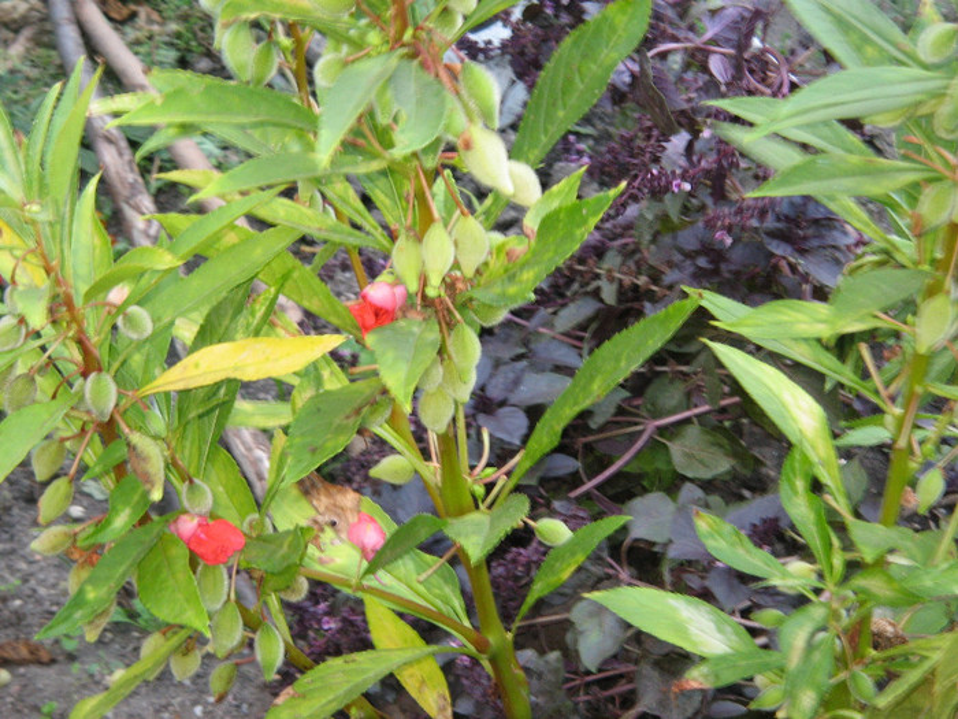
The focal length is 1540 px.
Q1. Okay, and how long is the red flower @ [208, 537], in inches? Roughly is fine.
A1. ~1 inch

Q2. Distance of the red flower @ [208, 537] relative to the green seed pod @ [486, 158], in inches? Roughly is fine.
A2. ~6 inches

